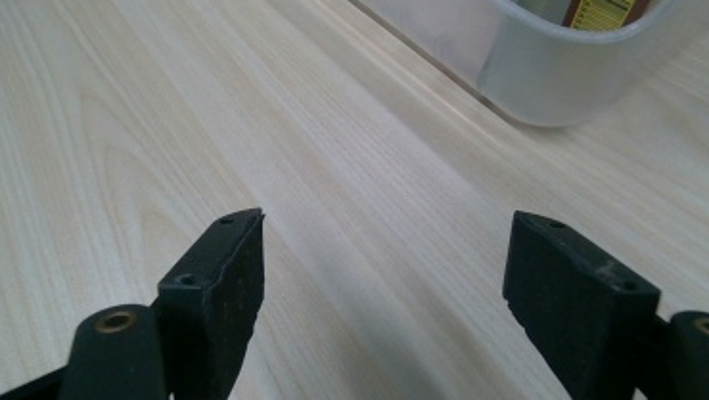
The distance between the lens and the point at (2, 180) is 0.179 m.
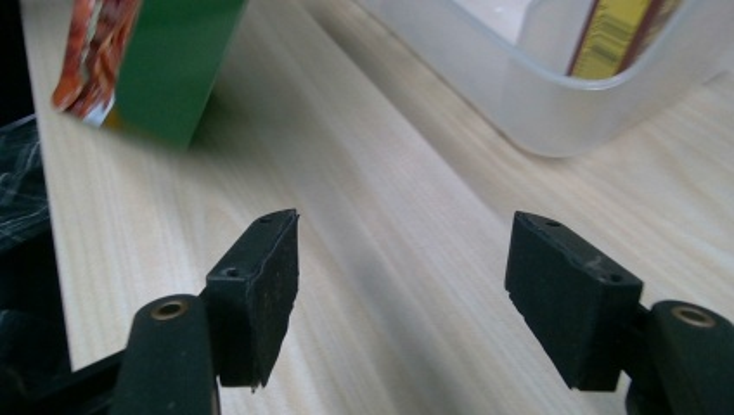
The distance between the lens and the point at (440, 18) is 0.166 m.
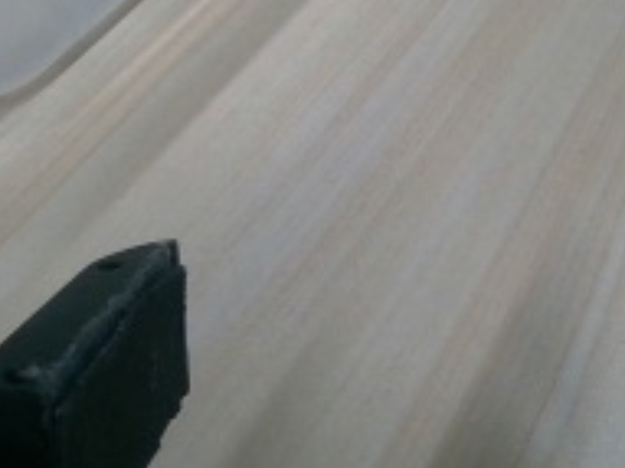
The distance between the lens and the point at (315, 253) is 0.144 m.
